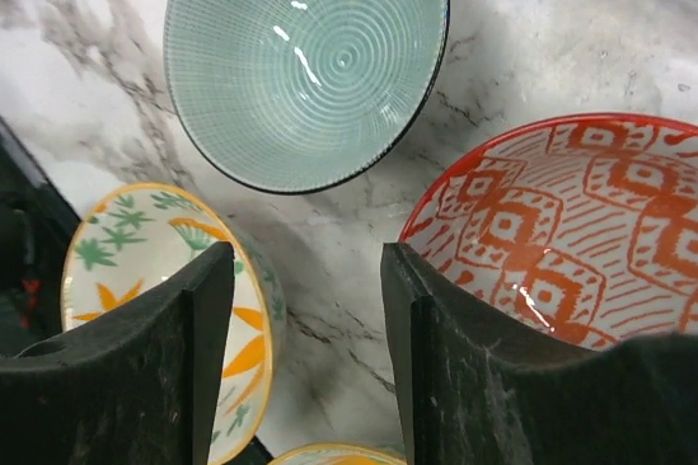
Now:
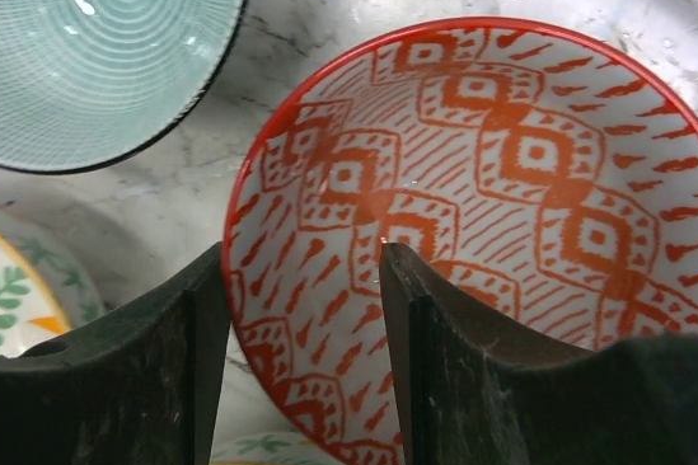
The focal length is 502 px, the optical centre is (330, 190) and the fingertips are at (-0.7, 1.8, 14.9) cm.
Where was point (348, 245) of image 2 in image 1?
[494, 285]
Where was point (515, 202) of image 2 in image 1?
[664, 289]
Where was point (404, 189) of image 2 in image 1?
[557, 250]
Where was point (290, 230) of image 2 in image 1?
[448, 257]
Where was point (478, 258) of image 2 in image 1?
[615, 331]
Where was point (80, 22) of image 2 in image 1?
[307, 87]
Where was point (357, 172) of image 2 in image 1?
[517, 224]
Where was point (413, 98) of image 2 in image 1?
[582, 172]
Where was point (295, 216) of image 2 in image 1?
[455, 246]
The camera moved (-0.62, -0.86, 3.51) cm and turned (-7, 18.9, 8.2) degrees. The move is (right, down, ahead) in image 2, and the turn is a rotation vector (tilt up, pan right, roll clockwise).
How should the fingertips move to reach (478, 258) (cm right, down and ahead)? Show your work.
Same point in image 1: (615, 331)
Lens distortion: small
With the camera's turn undone = (615, 331) rotated by (7, -18.9, -8.2) degrees = (432, 229)
Shift in x = 432 - 478 = -46 px
Pixels from centre = 432 - 330 = 102 px
Depth = (focal length * move right - pixels from centre * move ahead) / shift = (502 * (-0.62) - 102 * 3.51) / (-46) = (-311.24 - 358.02) / (-46) = -669.26 / (-46) = 14.5 cm
Right of the camera = (x - centre x) * depth / focal length = (478 - 330) * 14.5 / 502 = 4.3 cm
Down from the camera = (y - centre y) * depth / focal length = (258 - 190) * 14.5 / 502 = 2.0 cm
Offset = (right, down, depth) - fingertips = (4.3, 2.0, 14.5) - (-0.7, 1.8, 14.9) = (5.0, 0.2, -0.4) cm
If I closed now, would that point be between the fingertips? maybe
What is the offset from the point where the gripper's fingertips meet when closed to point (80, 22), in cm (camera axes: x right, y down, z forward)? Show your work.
Same point in image 1: (307, 87)
Lens distortion: small, but the point shifts too little to triangulate reliably
Depth by eye ≈ 15.9 cm
Right of the camera = (x - centre x) * depth / focal length = (80 - 330) * 15.9 / 502 = -7.9 cm
Down from the camera = (y - centre y) * depth / focal length = (22 - 190) * 15.9 / 502 = -5.3 cm
Offset = (right, down, depth) - fingertips = (-7.9, -5.3, 15.9) - (-0.7, 1.8, 14.9) = (-7.2, -7.1, 1.0) cm
If I closed now, would that point be between the fingertips? no
